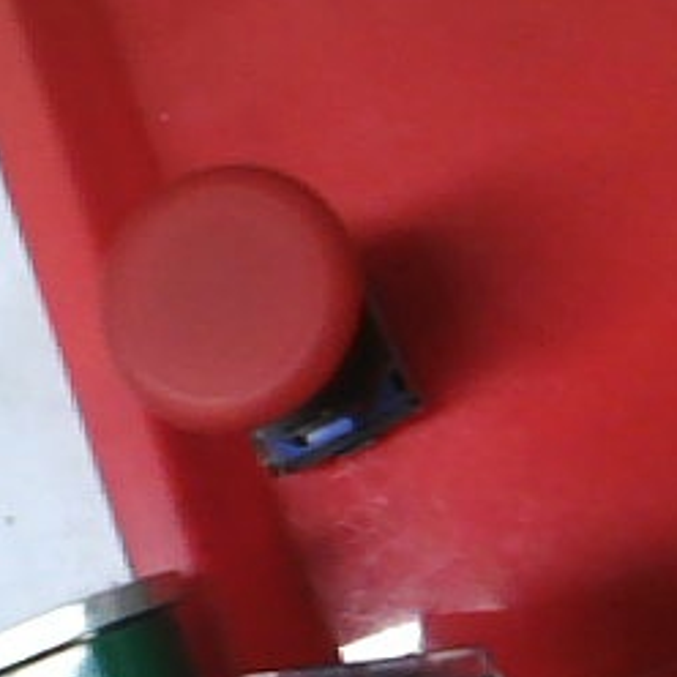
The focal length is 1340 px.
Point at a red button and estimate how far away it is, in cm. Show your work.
Location: (236, 268)
Edge pixels: (233, 167), (233, 427)
Span in the image = 427 − 167 = 260 px
Physical span ≈ 3.7 cm
Distance = focal length × physical span / span in the image = 1340 × 3.7 / 260 = 19.1 cm
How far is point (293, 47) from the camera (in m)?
0.268
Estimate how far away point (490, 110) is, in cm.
25.9
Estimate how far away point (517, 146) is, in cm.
25.7
